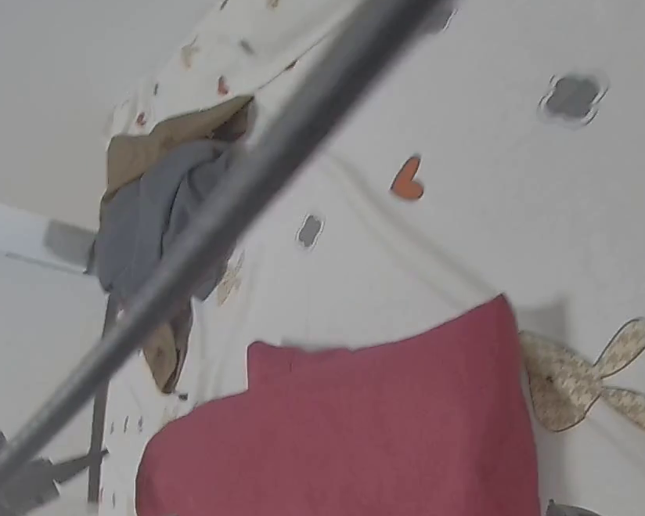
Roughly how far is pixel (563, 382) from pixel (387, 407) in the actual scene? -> It comes to 9.4 centimeters.
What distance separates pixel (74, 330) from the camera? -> I'd say 292.9 centimeters.
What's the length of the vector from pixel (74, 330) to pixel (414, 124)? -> Somewhere around 334.8 centimeters.
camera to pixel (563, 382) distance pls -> 17.9 centimeters, roughly.
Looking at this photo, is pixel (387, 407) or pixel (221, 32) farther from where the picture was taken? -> Pixel (221, 32) is further.
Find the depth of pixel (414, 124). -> Approximately 34.6 centimeters.
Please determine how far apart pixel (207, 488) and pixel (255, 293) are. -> Roughly 23.4 centimeters in a straight line.
